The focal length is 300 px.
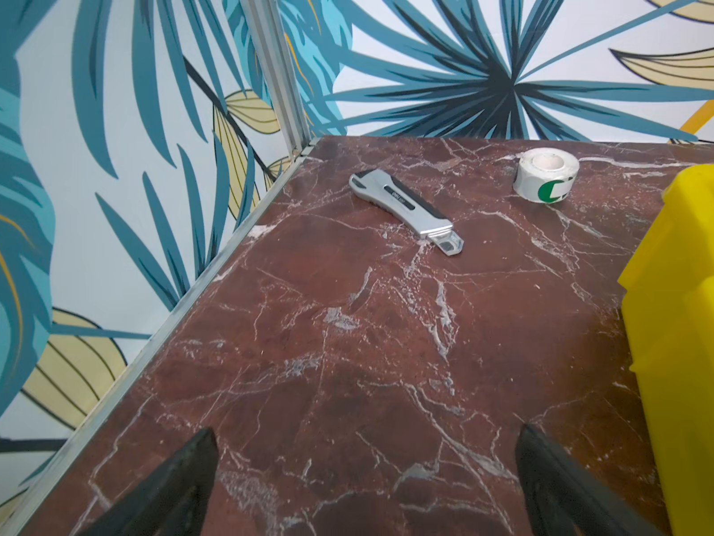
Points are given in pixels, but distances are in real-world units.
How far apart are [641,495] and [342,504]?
0.157 metres

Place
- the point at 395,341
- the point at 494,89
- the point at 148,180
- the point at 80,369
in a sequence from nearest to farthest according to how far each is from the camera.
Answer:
the point at 395,341
the point at 80,369
the point at 148,180
the point at 494,89

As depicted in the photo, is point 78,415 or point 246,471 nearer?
point 246,471

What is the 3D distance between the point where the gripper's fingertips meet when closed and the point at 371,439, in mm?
108

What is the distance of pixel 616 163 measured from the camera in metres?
0.321

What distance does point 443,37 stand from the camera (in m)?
0.362

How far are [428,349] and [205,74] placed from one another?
0.372 metres

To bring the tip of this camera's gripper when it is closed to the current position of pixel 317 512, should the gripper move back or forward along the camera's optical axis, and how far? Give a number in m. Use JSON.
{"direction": "forward", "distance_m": 0.076}

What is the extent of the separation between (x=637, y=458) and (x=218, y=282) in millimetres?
333

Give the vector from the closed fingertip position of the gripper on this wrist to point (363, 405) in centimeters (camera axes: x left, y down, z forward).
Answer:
(-0.2, 3.6, 10.9)

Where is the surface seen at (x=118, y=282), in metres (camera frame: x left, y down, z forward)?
(0.226, 0.013, 0.291)

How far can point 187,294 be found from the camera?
353mm

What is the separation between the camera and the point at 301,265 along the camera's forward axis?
0.297 metres

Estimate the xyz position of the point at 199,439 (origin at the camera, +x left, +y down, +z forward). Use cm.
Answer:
(4.5, 4.6, 8.7)

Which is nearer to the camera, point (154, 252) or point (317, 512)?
point (317, 512)

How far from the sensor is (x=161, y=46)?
0.986 ft

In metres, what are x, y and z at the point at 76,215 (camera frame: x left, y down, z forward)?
(0.231, -0.041, 0.255)

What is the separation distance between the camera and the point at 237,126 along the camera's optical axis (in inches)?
15.99

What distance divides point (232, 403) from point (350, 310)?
10.8cm

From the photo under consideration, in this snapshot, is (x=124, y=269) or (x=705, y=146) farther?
(x=705, y=146)

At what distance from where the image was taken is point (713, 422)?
0.371 feet

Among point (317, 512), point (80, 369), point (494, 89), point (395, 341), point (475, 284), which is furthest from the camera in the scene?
point (494, 89)

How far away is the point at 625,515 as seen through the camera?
0.059 metres

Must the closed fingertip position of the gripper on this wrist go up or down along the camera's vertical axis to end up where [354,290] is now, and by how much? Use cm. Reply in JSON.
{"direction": "up", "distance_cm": 3.2}

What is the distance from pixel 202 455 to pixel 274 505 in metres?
0.118

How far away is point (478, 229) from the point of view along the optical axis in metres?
0.291

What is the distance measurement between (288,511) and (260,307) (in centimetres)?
14.6
